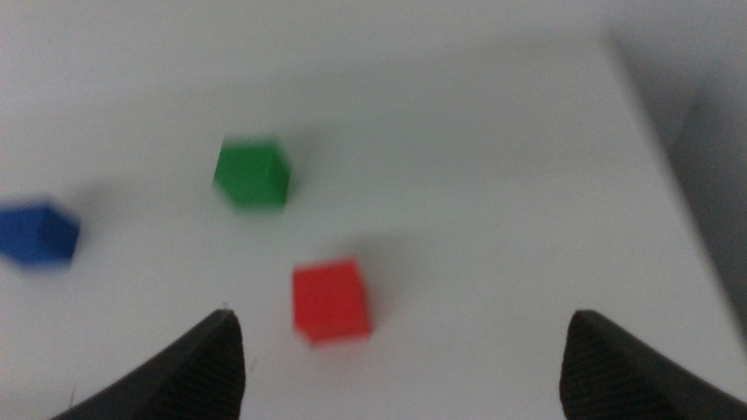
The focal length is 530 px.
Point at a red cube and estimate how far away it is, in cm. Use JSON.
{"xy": [330, 313], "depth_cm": 38.6}
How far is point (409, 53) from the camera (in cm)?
57.5
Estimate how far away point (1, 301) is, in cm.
47.5
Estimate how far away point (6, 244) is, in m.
0.455
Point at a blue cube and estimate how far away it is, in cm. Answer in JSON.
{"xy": [40, 231], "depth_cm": 45.5}
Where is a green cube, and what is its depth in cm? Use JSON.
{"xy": [252, 168], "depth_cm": 46.6}
